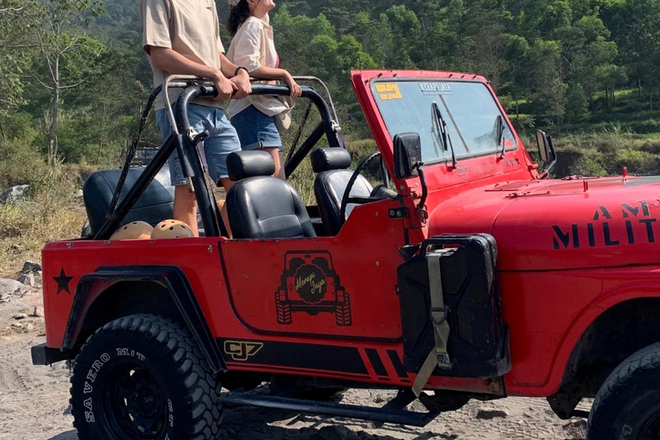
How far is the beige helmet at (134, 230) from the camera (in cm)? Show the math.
Opposite edges: (114, 232), (152, 231)
Actual size ≈ 20.2 cm
Apparent size = √((152 − 114)² + (232 − 231)²) = 38 px
Focal length ≈ 780 px
Depth = focal length × actual size / apparent size = 780 × 20.2 / 38 = 414.6 cm
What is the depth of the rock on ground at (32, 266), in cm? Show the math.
Opposite edges: (20, 270), (41, 268)
Actual size ≈ 23.0 cm
Apparent size = √((41 − 20)² + (270 − 268)²) = 21 px
Depth = focal length × actual size / apparent size = 780 × 23.0 / 21 = 854.3 cm
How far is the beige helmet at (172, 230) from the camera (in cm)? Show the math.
Opposite edges: (150, 234), (193, 232)
Actual size ≈ 21.3 cm
Apparent size = √((193 − 150)² + (234 − 232)²) = 43 px
Depth = focal length × actual size / apparent size = 780 × 21.3 / 43 = 386.4 cm
